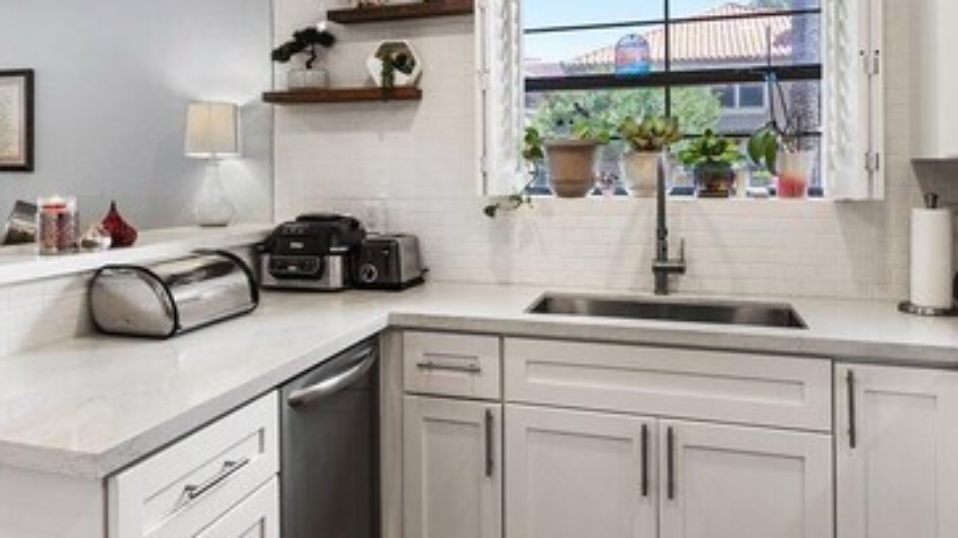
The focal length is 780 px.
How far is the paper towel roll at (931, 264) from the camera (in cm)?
227.3
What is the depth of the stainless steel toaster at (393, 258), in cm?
281.2
